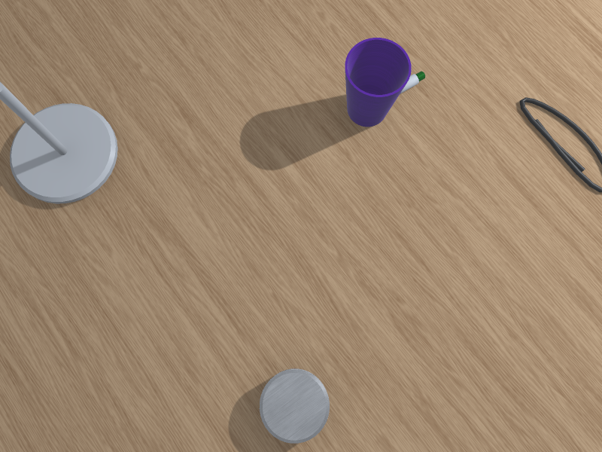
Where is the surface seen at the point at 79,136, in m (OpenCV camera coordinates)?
(-0.311, -0.125, 0.716)

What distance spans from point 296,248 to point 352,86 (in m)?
0.224

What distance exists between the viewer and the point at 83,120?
2.369 ft

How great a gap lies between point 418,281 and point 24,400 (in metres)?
0.531

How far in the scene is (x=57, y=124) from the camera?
721 mm

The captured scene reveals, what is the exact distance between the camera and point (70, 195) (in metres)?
0.696

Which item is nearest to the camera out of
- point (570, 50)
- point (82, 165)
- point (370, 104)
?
point (370, 104)

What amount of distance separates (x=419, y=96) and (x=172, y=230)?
1.328 feet

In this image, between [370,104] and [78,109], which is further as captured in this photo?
[78,109]

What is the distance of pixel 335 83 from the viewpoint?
2.479 ft

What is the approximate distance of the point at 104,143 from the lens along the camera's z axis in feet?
2.342

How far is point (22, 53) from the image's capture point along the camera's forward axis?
76.8cm

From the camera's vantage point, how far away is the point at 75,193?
69.6cm

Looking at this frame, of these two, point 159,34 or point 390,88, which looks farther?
point 159,34

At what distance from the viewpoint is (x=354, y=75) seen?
2.296 feet

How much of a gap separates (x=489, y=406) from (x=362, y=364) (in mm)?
167

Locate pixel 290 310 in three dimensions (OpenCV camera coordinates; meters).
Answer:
(-0.013, 0.112, 0.675)

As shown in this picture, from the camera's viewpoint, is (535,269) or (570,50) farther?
(570,50)

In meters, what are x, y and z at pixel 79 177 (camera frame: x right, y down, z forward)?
(-0.305, -0.067, 0.702)

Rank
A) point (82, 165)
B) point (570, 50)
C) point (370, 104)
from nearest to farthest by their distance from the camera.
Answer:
point (370, 104) → point (82, 165) → point (570, 50)

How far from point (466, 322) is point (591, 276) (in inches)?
7.14

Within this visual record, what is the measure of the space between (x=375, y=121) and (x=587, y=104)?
1.041ft

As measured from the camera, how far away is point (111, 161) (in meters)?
0.711
